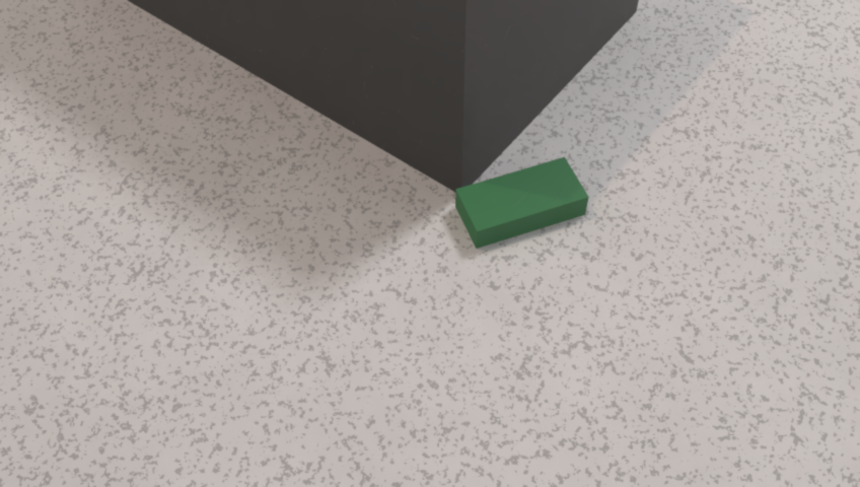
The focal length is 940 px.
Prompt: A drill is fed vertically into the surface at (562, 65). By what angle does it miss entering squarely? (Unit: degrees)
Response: 90

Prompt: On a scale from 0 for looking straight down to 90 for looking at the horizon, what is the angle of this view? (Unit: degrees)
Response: 36

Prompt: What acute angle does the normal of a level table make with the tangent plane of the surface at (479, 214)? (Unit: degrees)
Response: 90

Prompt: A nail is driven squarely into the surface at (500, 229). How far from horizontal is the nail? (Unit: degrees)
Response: 1

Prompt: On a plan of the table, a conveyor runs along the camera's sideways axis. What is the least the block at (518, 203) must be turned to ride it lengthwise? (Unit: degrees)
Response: 20

